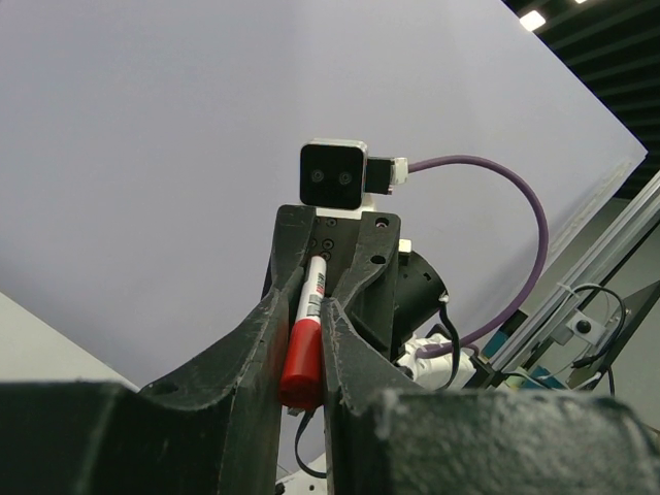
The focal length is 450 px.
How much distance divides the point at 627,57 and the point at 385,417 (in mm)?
3481

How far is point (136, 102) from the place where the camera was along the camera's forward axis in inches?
29.06

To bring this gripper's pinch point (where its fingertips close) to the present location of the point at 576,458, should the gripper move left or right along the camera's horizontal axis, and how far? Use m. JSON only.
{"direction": "right", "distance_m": 0.026}

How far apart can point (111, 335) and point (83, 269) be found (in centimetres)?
12.9

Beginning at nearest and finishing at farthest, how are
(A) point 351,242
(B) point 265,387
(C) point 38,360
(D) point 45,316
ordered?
(B) point 265,387
(A) point 351,242
(C) point 38,360
(D) point 45,316

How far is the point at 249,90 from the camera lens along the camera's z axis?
0.75 m

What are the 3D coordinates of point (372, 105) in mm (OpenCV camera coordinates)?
(74, -244, 774)

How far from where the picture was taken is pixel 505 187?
825 millimetres

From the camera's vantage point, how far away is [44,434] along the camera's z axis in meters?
0.03

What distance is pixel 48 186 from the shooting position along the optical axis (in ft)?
2.45

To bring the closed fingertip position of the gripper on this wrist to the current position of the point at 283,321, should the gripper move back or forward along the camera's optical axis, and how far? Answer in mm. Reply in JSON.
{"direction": "back", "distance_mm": 23}

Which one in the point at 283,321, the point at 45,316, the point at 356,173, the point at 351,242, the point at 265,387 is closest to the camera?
the point at 265,387

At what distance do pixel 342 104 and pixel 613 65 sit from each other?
9.506ft

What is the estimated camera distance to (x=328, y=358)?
0.304 feet

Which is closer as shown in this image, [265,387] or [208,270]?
[265,387]

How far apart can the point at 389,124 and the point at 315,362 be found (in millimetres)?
712

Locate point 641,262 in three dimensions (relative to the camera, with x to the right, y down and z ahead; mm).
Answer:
(2403, 115, 3465)

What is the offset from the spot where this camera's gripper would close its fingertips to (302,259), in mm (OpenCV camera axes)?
(-5, -13, 82)

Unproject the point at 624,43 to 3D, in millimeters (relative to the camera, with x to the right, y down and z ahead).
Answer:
(1732, -1197, 2655)

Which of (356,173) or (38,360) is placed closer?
(356,173)

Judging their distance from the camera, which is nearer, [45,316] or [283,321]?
[283,321]

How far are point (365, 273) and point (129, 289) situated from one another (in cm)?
67.9

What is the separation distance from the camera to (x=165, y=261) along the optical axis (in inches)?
30.69

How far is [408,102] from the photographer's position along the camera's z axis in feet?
2.56

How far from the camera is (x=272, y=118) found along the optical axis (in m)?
0.76

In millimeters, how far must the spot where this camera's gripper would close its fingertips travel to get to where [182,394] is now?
82

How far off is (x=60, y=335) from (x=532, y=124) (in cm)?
90.0
